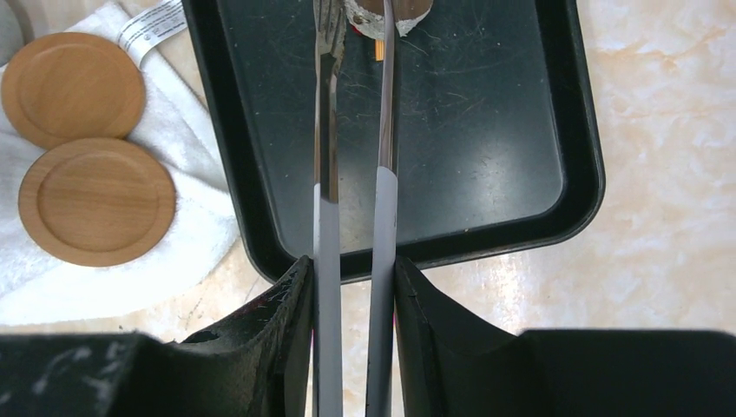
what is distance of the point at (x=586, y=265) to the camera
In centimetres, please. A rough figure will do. ~26 centimetres
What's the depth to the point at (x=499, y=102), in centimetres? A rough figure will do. ~25 centimetres
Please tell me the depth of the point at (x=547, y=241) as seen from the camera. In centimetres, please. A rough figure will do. ~24 centimetres
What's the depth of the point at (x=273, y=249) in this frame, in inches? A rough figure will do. ~11 inches
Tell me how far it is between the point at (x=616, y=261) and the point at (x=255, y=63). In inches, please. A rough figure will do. ~11 inches
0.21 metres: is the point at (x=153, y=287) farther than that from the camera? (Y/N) Y
